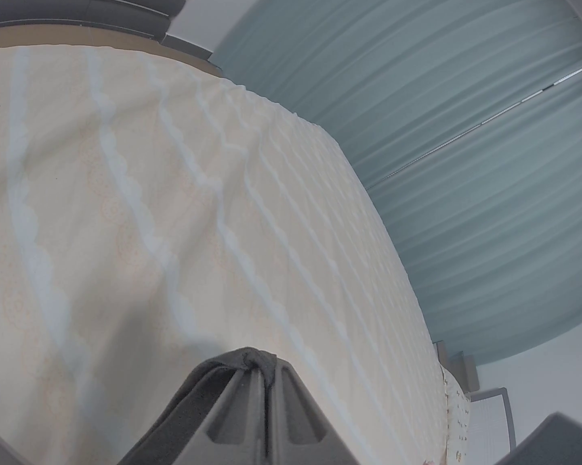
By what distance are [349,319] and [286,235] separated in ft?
0.510

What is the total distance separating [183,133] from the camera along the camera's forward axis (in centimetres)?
19.4

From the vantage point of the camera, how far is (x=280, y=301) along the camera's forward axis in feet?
0.634

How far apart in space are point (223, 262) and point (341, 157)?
34.51 inches

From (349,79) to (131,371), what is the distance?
1553mm

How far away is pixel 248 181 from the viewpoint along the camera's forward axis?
9.62 inches

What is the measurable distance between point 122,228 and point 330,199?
41.4 cm

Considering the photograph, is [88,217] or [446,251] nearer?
[88,217]

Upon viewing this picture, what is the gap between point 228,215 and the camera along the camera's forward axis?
19.1cm

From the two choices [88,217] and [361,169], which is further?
[361,169]

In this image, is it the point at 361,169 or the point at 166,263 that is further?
the point at 361,169

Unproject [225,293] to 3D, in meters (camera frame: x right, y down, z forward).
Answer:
(-0.049, 0.046, 0.149)

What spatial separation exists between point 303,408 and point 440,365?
156.9 cm

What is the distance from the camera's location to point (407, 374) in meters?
0.429

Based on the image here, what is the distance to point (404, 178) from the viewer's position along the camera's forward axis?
1.194 metres

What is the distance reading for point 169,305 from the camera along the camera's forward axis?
4.38 inches

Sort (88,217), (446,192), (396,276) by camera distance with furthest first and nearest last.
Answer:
(446,192), (396,276), (88,217)

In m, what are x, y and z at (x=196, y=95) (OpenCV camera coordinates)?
(-0.122, -0.192, 0.244)

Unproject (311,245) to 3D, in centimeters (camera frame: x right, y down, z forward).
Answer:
(2.8, 1.8, 29.3)

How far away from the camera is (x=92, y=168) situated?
106 millimetres

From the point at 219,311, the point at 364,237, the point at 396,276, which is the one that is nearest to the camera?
the point at 219,311

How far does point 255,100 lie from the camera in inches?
15.92

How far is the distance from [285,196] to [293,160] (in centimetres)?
13.0
